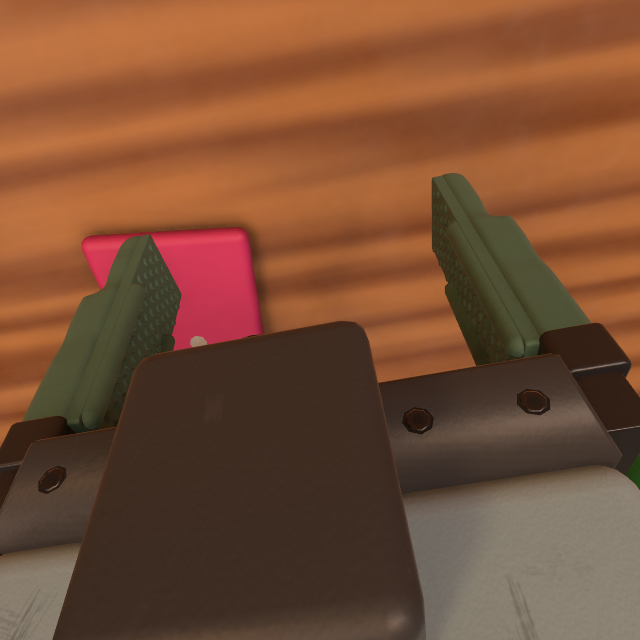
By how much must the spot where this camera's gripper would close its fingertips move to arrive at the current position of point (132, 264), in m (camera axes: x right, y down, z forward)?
(-0.050, 0.011, -0.019)

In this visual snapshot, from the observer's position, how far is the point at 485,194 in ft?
0.756

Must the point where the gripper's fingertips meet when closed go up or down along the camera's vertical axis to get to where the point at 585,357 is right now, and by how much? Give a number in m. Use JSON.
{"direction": "down", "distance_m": 0.035}

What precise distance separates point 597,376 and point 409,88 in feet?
0.521

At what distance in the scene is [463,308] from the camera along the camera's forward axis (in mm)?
129

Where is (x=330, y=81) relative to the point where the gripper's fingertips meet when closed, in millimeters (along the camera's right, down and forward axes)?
(13, -74, 33)

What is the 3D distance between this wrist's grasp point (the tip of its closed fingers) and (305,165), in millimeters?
74

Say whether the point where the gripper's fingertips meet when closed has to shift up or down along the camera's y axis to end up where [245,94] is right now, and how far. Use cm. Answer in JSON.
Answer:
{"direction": "up", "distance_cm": 6.9}

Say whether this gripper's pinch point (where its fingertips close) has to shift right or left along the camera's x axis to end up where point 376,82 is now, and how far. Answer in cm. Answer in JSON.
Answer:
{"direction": "right", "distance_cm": 3.3}

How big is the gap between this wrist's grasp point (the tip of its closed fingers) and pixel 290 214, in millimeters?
80

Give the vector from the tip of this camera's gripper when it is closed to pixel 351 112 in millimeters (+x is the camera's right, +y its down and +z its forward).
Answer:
(22, -65, 42)

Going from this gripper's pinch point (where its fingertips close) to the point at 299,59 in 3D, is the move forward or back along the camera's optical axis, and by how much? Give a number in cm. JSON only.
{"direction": "forward", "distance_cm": 2.7}

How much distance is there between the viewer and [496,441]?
64mm

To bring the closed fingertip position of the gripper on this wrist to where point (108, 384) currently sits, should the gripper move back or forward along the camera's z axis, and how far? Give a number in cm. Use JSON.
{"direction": "back", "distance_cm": 5.1}

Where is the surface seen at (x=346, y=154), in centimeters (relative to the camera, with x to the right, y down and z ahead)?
(1.3, -7.9, 21.1)

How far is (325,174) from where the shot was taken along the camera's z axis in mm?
217

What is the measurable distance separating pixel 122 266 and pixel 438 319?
20.8 cm

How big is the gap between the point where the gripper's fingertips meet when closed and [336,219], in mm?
84

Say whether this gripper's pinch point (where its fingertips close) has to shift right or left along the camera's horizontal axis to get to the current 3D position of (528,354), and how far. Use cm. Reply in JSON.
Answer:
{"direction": "right", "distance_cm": 5.1}

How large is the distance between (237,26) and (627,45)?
164mm
